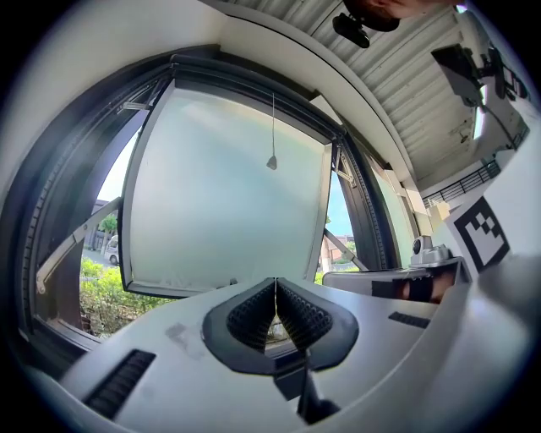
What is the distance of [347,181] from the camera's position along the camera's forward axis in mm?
525

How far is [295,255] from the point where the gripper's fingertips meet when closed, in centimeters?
48.4

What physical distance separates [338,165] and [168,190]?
28.23 inches

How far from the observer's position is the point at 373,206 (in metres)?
0.392

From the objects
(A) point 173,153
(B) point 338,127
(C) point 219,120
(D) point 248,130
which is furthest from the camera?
(B) point 338,127

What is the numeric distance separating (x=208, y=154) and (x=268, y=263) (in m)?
0.471

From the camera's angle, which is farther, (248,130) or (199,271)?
(248,130)

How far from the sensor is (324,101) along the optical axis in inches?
27.37

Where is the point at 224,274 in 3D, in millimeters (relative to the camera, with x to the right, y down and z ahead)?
(-174, 211, 425)

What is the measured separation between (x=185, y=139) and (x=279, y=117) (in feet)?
1.290

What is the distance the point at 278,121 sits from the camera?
49.8 centimetres

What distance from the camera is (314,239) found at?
60.8 cm

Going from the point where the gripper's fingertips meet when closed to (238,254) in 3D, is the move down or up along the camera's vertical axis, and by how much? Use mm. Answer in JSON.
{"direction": "down", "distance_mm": 89}

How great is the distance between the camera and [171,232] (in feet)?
1.138

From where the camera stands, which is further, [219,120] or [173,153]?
[219,120]

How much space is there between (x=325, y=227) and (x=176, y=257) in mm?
623

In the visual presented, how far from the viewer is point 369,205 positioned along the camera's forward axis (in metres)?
0.403

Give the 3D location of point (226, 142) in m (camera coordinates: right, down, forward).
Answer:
(-0.168, -0.270, 0.411)

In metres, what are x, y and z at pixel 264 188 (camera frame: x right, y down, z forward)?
(-0.032, -0.111, 0.490)

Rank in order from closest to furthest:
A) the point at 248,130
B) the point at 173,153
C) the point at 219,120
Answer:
the point at 173,153 → the point at 219,120 → the point at 248,130

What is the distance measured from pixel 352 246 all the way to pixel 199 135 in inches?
28.60

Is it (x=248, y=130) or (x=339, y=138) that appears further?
(x=339, y=138)

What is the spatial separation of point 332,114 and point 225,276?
1.033m

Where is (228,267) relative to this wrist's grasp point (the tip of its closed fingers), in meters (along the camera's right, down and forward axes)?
(-0.167, 0.133, 0.324)

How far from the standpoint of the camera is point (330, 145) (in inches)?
23.21

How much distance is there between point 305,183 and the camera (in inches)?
22.82

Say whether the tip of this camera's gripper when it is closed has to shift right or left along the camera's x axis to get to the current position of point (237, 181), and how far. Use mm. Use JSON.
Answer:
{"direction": "left", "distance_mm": 135}
